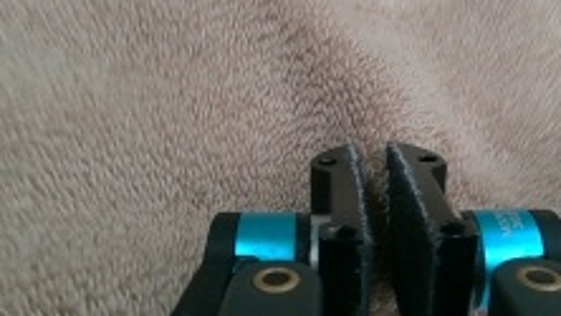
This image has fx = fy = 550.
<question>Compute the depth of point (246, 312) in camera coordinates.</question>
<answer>6.6 centimetres</answer>
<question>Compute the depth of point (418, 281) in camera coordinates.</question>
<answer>8.5 centimetres</answer>
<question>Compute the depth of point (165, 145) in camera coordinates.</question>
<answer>15.5 centimetres</answer>
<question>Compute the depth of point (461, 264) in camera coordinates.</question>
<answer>7.8 centimetres</answer>
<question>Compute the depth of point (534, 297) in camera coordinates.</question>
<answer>6.6 centimetres</answer>
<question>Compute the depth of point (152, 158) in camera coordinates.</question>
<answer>15.2 centimetres</answer>
